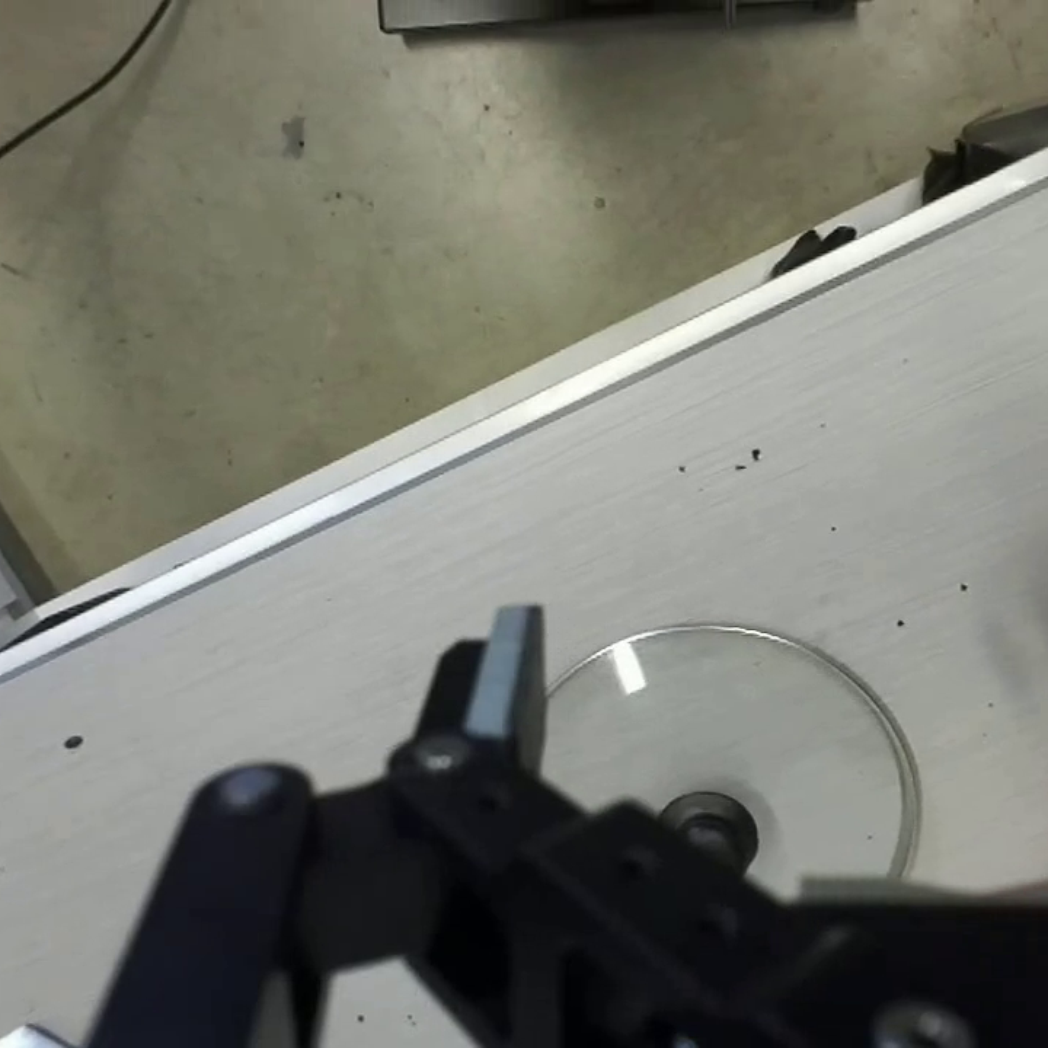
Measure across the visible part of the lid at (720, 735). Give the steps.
Real span ≈ 22.7 cm
Edge pixels: (573, 668), (914, 825)
Apparent span = √((914 − 573)² + (825 − 668)²) = 375 px
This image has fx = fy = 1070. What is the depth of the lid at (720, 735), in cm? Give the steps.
Depth = focal length × real span ÷ apparent span = 1070 × 22.7 ÷ 375 = 64.8 cm
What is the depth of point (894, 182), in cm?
144.5
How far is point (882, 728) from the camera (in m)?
0.626
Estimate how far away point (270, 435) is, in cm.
160.1
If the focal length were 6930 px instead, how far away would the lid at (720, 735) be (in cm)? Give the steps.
Depth = focal length × real span ÷ apparent span = 6930 × 22.7 ÷ 375 = 419.5 cm
